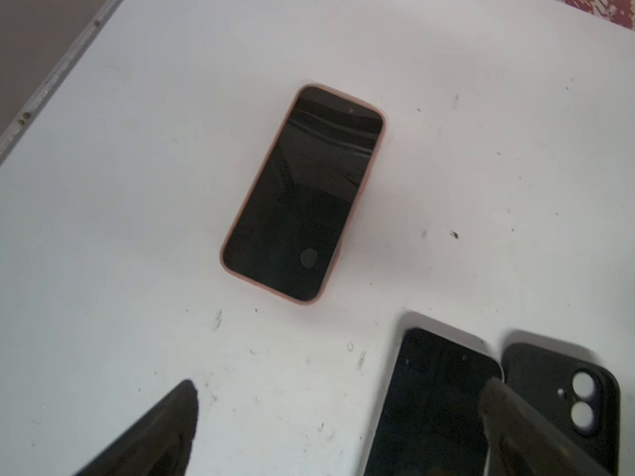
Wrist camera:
### Relative to my gripper, is the salmon case at (304,193) on the left or the right?
left

### Checking alignment with the phone at (431,406): does the arm go left or right?
right

### Depth of the salmon case at (304,193) from the viewer? [cm] Roughly is fine. Digits only.
21

